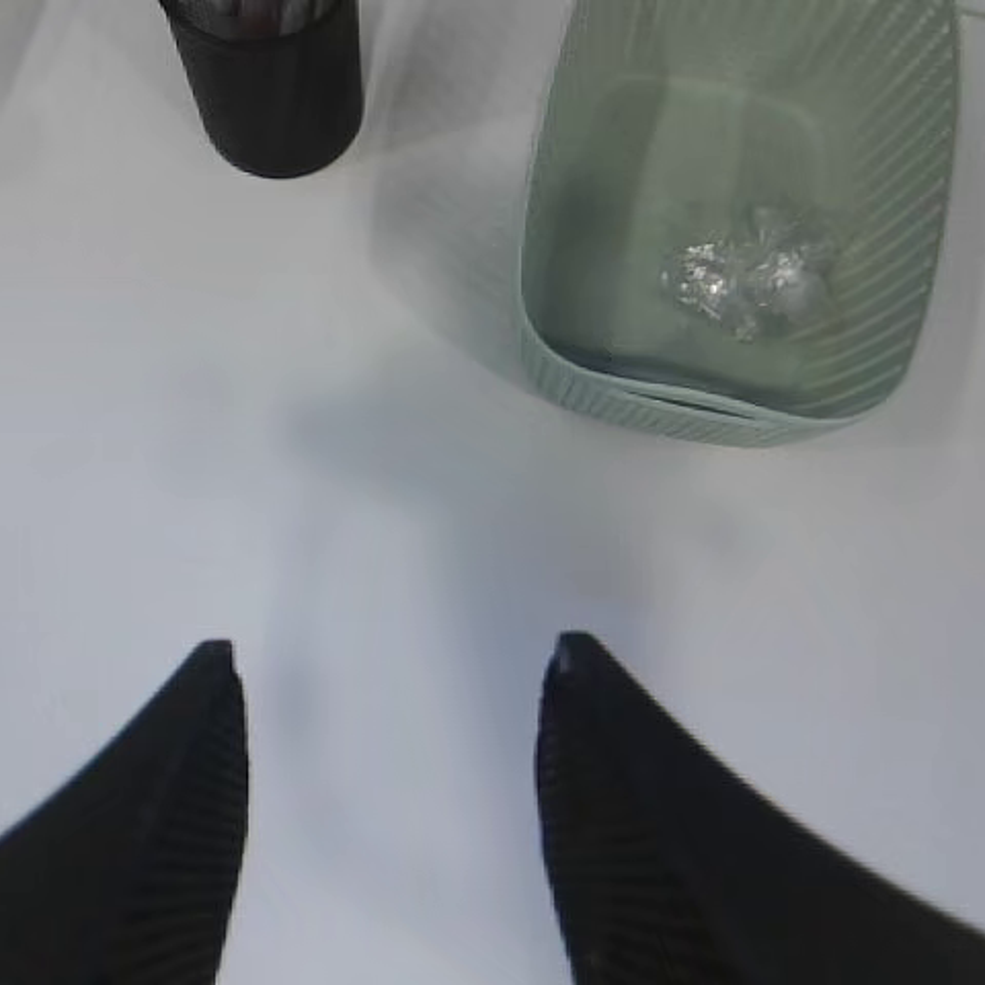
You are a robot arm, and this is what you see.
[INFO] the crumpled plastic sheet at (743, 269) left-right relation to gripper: right
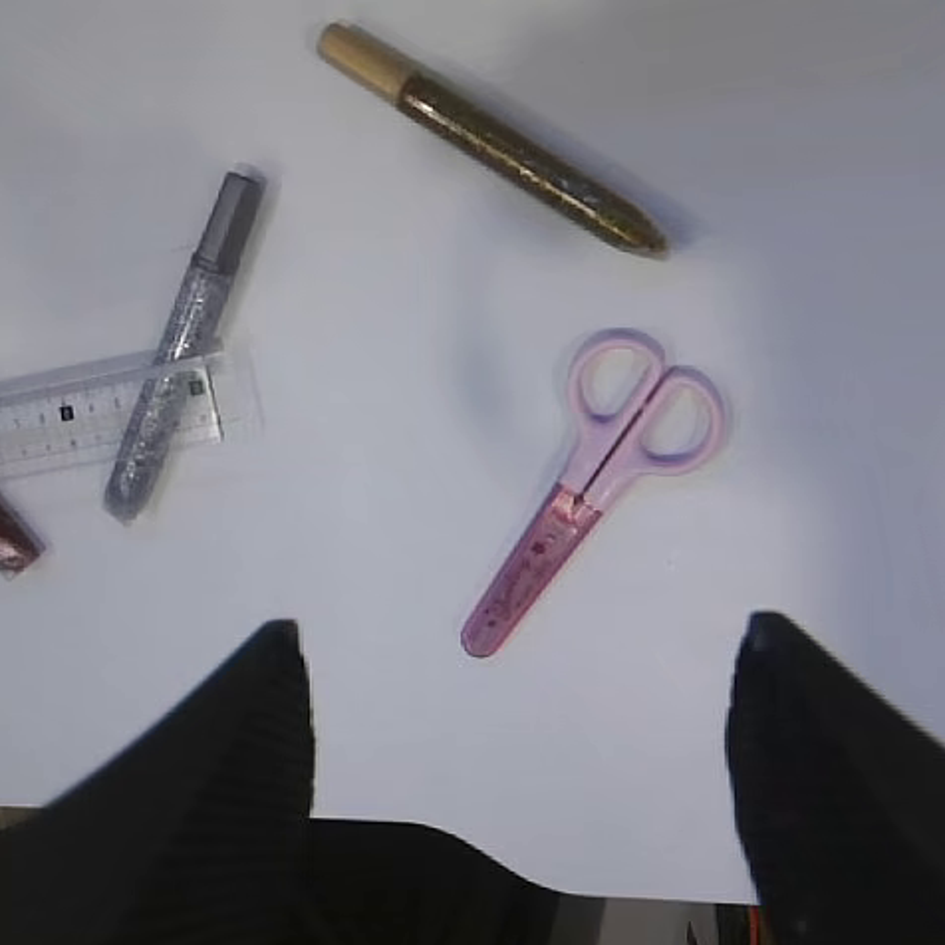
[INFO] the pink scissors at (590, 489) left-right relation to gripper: right
